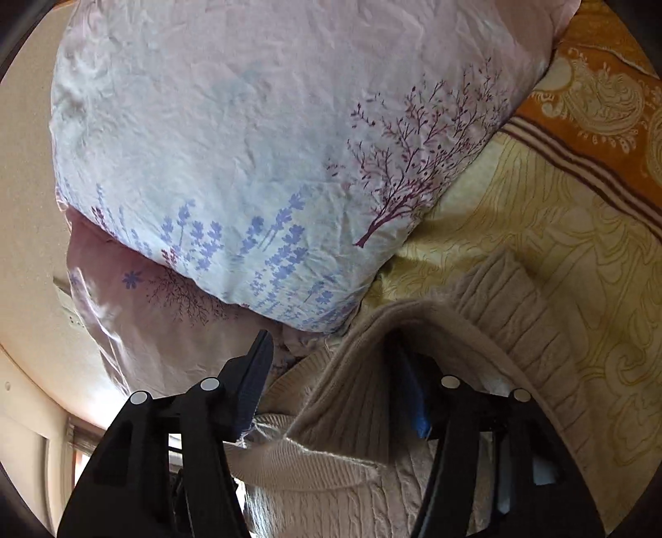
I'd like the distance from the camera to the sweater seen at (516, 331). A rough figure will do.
0.08 m
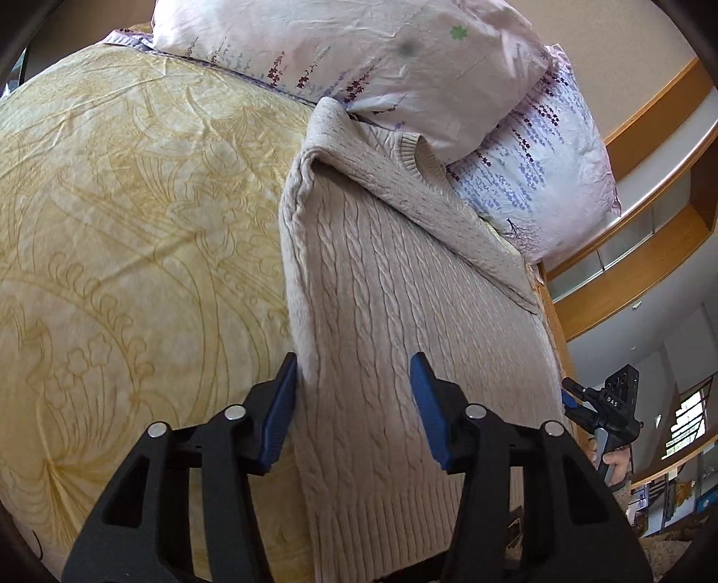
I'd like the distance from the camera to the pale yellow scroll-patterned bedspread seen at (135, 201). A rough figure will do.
0.10 m
